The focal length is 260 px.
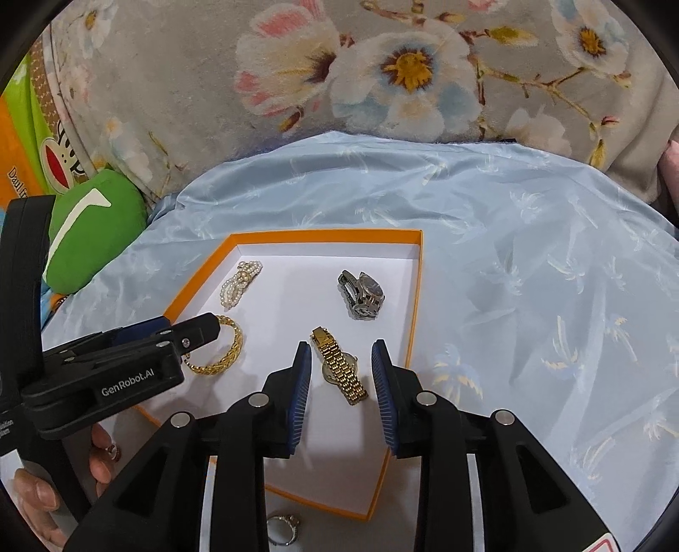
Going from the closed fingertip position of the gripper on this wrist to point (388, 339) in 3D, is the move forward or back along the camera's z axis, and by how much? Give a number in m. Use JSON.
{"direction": "forward", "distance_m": 0.048}

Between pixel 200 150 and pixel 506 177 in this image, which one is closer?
pixel 506 177

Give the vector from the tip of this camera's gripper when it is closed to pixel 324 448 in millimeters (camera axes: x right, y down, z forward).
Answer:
(-11, 57, 1)

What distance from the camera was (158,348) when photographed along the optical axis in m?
0.091

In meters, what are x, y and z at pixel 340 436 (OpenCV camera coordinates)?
(-0.001, 0.087, 0.134)

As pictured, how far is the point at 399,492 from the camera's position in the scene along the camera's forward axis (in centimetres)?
10.3

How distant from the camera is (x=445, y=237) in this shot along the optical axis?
24.2 cm

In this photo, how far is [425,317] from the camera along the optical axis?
18.4 centimetres

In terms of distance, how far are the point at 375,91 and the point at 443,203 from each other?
0.196 meters

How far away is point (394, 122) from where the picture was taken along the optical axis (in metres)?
0.329

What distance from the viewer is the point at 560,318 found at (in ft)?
0.465

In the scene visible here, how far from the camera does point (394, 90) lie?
0.940ft

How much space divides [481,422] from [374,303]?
0.421 feet

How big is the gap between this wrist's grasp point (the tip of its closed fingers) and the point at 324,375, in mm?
44

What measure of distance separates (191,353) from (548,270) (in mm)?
320

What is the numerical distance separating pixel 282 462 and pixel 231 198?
14.83 inches

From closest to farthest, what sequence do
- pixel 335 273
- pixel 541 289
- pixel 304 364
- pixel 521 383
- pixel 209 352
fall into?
pixel 304 364
pixel 521 383
pixel 541 289
pixel 209 352
pixel 335 273

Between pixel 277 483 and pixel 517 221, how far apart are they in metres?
0.298

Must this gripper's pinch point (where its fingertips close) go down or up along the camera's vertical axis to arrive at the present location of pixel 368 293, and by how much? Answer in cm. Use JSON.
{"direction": "up", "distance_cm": 3.1}

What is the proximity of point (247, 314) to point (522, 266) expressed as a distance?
0.242m

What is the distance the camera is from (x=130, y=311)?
266 millimetres

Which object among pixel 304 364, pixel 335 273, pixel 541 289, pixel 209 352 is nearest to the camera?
pixel 304 364

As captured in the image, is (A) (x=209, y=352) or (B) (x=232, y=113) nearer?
(A) (x=209, y=352)

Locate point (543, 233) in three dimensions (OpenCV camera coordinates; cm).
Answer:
(19.7, -5.1, 19.7)

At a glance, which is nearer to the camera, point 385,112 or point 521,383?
point 521,383

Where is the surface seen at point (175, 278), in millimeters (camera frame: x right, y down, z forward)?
(-219, -9, 298)

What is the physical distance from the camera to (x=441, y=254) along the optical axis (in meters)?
0.228
